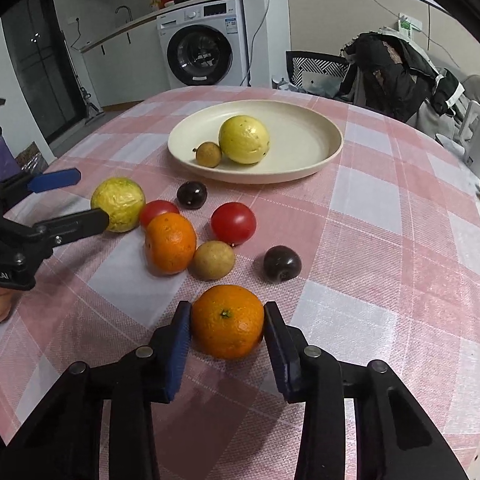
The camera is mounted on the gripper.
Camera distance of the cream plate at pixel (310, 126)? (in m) 0.233 m from the camera.
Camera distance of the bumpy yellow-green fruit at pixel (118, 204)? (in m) 0.149 m from the camera.
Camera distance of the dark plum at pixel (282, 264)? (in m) 0.123 m from the camera.
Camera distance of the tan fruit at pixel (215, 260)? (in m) 0.128 m from the camera.
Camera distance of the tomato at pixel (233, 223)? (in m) 0.139 m from the camera.
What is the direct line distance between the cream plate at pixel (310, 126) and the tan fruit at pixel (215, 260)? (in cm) About 21.8 cm apart.
